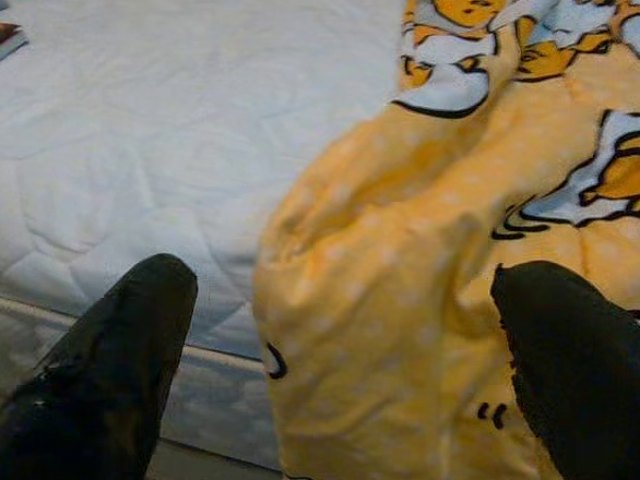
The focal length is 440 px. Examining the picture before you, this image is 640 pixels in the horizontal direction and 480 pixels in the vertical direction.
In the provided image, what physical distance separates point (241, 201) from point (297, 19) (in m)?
0.348

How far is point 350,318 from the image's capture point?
24.0 centimetres

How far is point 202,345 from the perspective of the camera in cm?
32.6

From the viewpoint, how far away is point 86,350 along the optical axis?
0.063 meters

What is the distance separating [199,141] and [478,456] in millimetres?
319

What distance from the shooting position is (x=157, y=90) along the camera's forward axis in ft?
1.442

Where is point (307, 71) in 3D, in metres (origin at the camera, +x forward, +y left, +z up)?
(0.461, 0.013, 0.176)

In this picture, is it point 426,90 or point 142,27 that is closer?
point 426,90

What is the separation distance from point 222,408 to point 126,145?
0.782 feet

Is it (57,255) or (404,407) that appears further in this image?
(57,255)

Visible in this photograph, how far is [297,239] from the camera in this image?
9.89 inches

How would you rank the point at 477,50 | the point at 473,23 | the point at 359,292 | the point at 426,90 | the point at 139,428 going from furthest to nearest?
1. the point at 473,23
2. the point at 477,50
3. the point at 426,90
4. the point at 359,292
5. the point at 139,428

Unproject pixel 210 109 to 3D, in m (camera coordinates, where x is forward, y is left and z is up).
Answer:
(0.412, 0.103, 0.122)

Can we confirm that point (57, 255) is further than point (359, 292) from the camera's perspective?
Yes

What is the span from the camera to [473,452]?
28.1 cm

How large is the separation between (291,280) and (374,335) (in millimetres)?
55

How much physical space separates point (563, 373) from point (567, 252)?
0.218 m

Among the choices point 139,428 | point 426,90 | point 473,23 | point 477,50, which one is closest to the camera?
point 139,428

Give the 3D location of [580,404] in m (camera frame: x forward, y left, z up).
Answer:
(0.071, -0.042, -0.026)

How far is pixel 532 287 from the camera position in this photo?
0.294ft

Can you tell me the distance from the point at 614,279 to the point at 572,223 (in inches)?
1.90

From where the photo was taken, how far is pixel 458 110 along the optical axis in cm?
30.6

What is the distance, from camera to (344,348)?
0.246 meters
